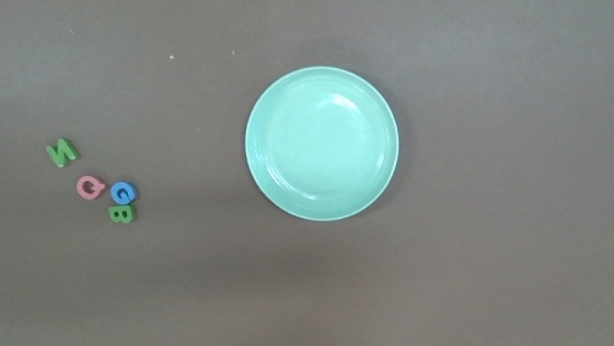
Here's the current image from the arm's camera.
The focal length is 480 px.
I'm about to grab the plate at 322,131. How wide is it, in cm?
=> 19.7 centimetres.
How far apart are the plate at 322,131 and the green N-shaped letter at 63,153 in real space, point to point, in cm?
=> 35.8 centimetres.
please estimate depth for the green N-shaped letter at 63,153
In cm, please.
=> 64.6 centimetres.
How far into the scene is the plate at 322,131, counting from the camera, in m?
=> 0.631 metres.
